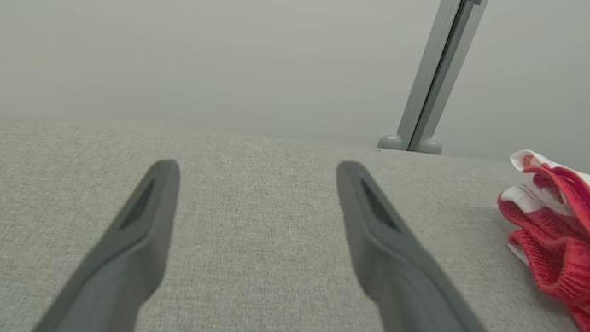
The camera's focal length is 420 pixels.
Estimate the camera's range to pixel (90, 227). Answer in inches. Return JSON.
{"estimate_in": 10.0}

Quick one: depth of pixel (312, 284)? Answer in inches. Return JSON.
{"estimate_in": 9.5}

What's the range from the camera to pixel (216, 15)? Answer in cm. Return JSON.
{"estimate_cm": 60.4}

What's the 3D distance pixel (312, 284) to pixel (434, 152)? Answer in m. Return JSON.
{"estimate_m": 0.565}

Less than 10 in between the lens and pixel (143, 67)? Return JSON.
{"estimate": false}

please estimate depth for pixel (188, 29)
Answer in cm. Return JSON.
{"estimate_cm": 61.3}

